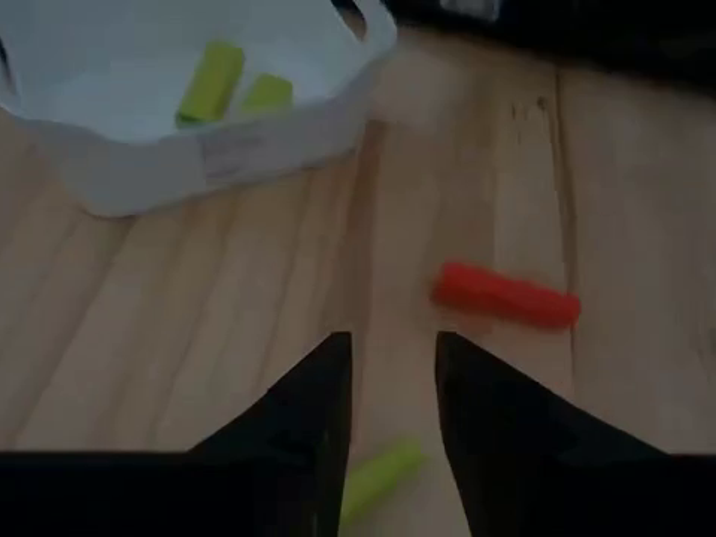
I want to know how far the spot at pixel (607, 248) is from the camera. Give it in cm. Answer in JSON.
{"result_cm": 30.5}

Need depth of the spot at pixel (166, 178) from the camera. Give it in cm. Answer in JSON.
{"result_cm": 25.5}

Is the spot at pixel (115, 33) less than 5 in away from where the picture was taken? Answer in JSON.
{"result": false}

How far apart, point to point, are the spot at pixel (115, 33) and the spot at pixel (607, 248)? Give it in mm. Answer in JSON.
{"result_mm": 326}

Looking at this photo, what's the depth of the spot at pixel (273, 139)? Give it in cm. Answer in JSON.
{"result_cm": 26.7}

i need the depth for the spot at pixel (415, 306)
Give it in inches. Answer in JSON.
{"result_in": 10.5}

